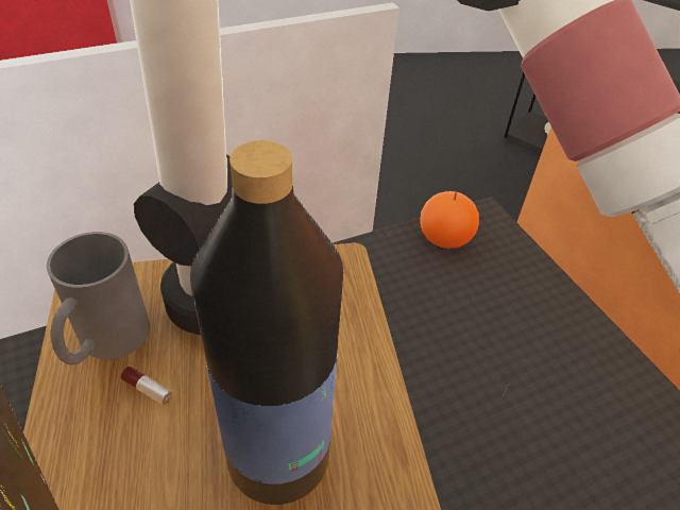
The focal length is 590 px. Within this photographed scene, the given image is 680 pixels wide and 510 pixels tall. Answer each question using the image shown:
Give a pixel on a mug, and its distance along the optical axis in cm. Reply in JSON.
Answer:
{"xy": [98, 305], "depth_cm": 50.7}

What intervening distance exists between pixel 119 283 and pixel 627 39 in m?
0.420

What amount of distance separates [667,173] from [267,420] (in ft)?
0.888

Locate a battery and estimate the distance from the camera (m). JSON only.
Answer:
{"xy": [147, 385], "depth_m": 0.529}

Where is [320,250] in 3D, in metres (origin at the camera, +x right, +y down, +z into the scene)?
(-0.011, -0.003, 0.317)

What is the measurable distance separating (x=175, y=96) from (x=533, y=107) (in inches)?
94.82

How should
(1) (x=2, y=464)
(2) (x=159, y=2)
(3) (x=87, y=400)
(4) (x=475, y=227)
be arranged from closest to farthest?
(1) (x=2, y=464) → (2) (x=159, y=2) → (3) (x=87, y=400) → (4) (x=475, y=227)

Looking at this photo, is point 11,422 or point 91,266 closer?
point 11,422

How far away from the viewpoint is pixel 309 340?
0.329m

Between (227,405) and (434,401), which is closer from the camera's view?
(227,405)

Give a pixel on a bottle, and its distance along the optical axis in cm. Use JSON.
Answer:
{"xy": [270, 328], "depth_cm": 30.8}

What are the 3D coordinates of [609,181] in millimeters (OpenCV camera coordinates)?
(144, -39, 313)

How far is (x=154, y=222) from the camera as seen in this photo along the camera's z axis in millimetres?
502

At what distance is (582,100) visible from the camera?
30.5cm

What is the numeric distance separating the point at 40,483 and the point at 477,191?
76.26 inches

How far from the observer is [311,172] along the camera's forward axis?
101.4 cm

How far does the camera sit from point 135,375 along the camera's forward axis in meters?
0.535

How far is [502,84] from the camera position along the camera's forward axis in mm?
2685

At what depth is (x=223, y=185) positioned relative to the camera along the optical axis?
496 mm

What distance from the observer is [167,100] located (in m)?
0.414
